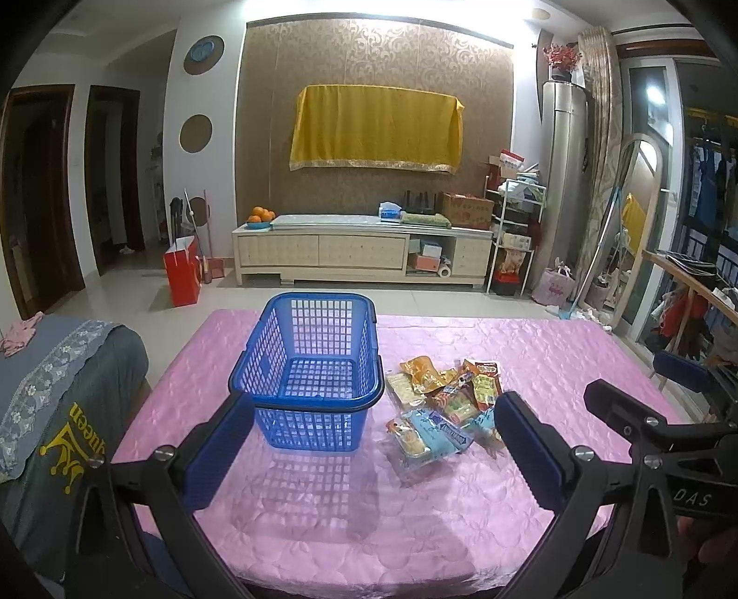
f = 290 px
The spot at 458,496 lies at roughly 292 millimeters from the camera.
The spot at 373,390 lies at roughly 301 millimeters from the camera.
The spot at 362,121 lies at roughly 1664 millimeters from the camera.
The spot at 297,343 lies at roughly 535 millimeters from the camera.
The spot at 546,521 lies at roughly 234 millimeters from the camera.
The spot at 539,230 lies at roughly 1683 millimeters from the camera.
